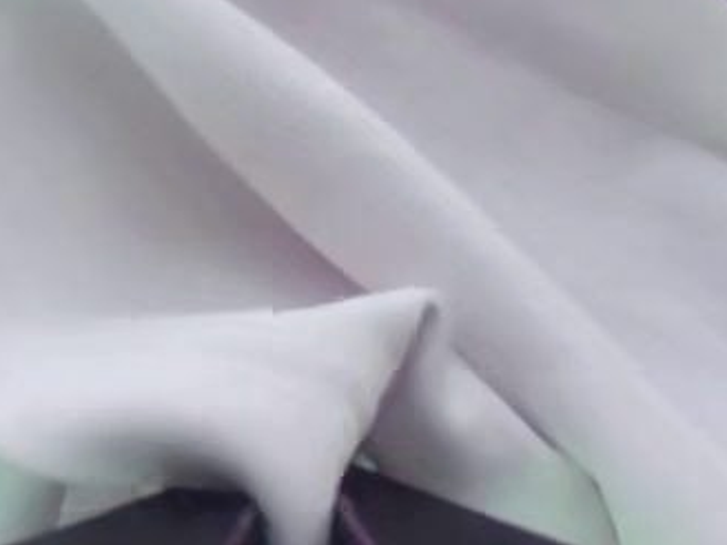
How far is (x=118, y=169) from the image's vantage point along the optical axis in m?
0.141

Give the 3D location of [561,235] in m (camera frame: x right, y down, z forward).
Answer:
(0.049, -0.009, 0.185)

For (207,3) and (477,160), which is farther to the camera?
(477,160)

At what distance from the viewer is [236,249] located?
15.0cm

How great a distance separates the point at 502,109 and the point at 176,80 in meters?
0.080

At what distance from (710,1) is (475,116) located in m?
0.087

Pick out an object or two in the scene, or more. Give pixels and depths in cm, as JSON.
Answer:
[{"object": "t-shirt", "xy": [213, 103], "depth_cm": 14.7}]

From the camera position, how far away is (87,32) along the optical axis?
0.138m

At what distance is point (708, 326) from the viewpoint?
0.657 ft

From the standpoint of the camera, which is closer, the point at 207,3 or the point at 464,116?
the point at 207,3

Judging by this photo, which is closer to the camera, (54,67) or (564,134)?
(54,67)

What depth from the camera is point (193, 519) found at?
0.075 m

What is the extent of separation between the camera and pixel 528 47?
186 mm

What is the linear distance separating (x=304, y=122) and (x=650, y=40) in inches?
4.34

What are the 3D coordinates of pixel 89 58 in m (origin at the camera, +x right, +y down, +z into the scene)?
(-0.053, -0.042, 0.139)

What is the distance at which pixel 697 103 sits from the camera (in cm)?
20.6

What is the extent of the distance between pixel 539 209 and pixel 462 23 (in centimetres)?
4.9

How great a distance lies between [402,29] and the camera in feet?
0.566
